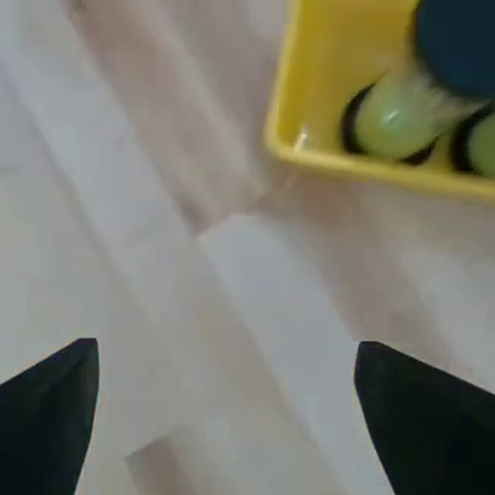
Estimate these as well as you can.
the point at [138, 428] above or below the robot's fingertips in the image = Below
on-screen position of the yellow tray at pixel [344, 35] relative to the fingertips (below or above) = Above
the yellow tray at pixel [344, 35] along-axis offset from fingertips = 7.2in
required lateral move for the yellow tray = Right
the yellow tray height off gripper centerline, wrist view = Up: 3.3in
